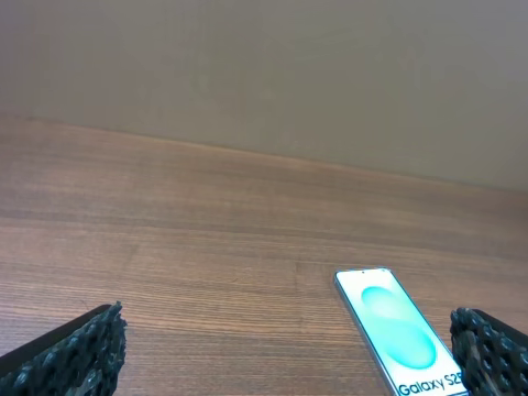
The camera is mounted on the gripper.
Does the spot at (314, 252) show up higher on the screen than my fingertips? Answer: yes
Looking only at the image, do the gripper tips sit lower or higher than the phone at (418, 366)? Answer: higher
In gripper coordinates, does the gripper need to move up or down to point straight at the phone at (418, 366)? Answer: down
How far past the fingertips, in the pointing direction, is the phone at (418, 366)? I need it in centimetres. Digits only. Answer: 13.2
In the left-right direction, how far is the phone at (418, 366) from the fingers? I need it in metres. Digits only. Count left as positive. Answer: -0.102
